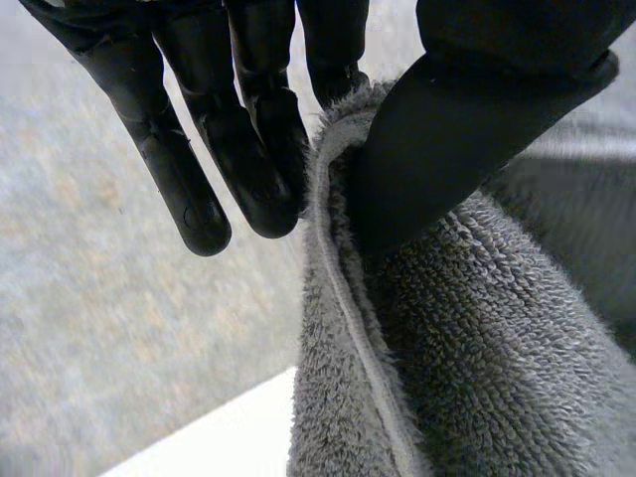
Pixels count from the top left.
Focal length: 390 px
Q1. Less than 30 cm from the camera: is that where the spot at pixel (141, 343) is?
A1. No

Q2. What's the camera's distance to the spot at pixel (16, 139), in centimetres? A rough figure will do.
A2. 58 cm

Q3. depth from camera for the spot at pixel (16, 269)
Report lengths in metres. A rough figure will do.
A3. 0.59 m

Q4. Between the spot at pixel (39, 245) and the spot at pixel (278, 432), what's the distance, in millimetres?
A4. 458 mm

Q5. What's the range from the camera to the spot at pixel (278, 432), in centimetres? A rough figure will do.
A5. 54 cm

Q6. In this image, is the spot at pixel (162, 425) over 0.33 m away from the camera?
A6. Yes

